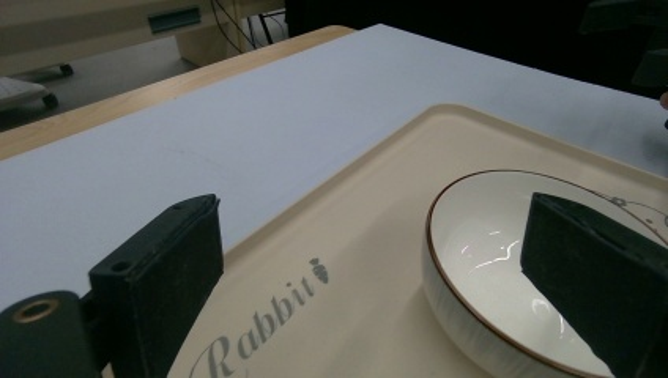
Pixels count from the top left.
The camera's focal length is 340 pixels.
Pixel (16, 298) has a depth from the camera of 194 mm.
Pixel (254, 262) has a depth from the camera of 216 mm.
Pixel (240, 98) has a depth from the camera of 385 mm.
